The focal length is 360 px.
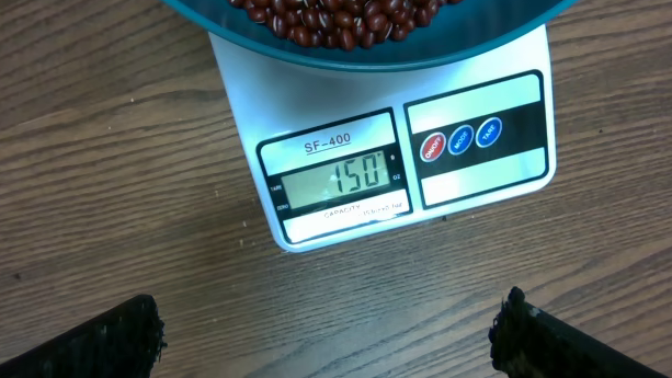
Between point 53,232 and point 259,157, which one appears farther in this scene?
point 53,232

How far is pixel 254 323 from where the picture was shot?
211mm

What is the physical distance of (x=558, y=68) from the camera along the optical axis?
0.19m

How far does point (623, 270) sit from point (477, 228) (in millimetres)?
97

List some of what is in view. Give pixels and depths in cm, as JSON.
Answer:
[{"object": "white scale", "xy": [477, 183], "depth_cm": 18.5}, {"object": "display", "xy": [334, 182], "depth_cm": 18.0}, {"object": "red-brown beans", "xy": [334, 9], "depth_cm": 12.9}]

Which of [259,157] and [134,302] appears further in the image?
[259,157]

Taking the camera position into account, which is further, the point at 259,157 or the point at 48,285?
the point at 48,285

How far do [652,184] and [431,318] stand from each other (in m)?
0.15

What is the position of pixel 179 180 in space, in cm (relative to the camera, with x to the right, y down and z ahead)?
(-8.6, -0.5, 19.4)

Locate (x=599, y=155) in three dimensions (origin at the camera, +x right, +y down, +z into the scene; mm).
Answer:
(149, -19, 200)

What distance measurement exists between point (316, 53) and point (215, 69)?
0.08 meters

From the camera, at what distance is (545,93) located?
173 mm

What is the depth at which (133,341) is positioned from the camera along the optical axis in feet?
0.27

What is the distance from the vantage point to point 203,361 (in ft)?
0.70

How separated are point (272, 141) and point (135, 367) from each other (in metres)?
0.11

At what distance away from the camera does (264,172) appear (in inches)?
6.93

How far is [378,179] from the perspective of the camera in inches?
7.12

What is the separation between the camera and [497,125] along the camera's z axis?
0.18 meters
